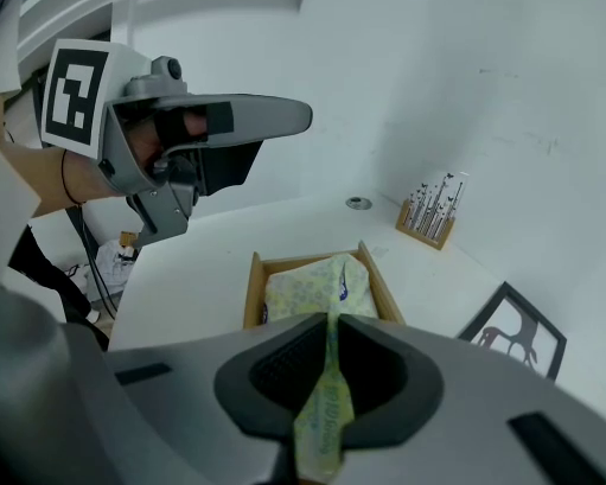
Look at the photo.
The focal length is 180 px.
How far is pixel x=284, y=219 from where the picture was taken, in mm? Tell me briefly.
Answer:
Relative to the camera, pixel x=284, y=219 sits at a depth of 377 millimetres.
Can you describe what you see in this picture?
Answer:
A gripper holds a yellow-green patterned cloth or wrapper over a wooden tray on a white table, with a second gripper worn on a person's hand at the left and a framed animal picture and a small wooden holder to the right.
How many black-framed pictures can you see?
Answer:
Just one.
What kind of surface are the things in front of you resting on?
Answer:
They are resting on a plain white tabletop.
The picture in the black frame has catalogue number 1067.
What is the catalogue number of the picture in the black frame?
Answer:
Its catalogue number is 1067.
